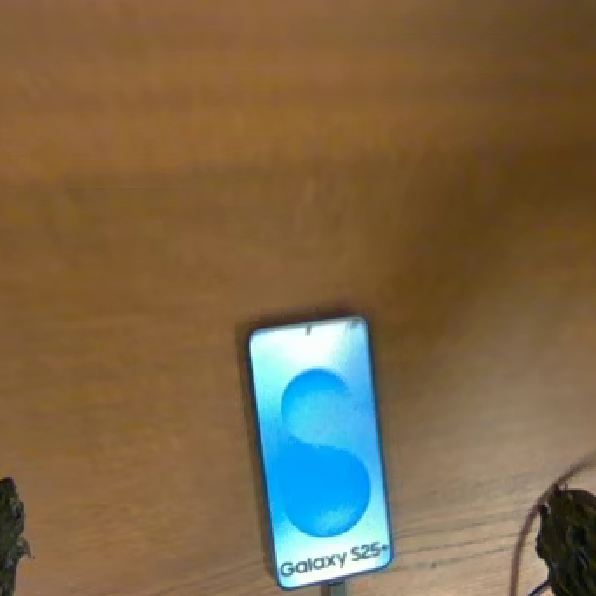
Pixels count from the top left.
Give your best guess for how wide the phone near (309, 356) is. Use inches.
Approximately 2.9 inches.
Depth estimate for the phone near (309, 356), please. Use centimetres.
About 33.7 centimetres.
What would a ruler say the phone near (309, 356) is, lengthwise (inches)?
It comes to about 6.2 inches.
